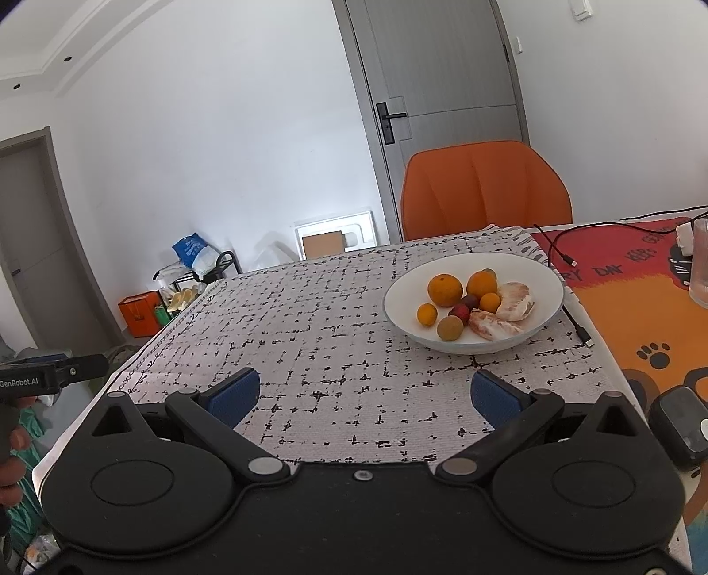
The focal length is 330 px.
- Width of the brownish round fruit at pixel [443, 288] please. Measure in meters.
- 0.042 meters
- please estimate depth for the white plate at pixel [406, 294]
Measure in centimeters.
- 40.3 centimeters
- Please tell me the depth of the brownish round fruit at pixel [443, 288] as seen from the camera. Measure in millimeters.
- 383 millimeters
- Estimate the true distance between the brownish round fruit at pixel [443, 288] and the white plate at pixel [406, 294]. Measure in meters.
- 0.047 meters
